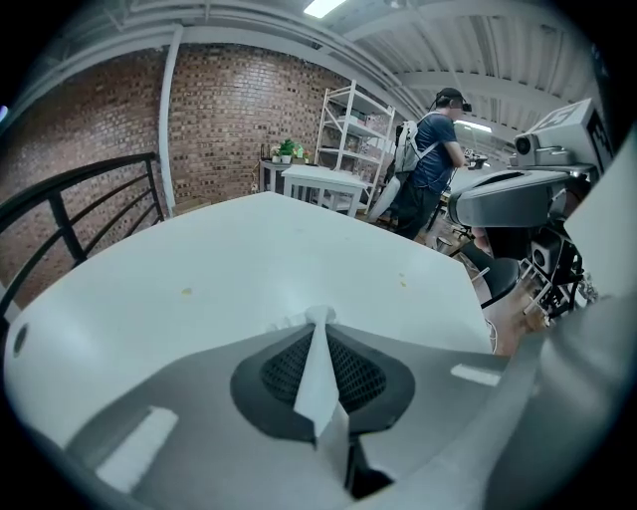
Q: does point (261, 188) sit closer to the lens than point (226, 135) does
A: No.
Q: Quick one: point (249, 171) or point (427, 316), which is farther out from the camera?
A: point (249, 171)
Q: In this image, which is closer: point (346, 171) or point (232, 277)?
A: point (232, 277)
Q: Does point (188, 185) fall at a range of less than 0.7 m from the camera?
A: No.
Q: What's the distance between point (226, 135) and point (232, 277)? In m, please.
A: 2.23
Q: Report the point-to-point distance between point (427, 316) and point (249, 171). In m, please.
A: 2.38
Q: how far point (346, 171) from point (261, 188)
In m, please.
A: 1.36
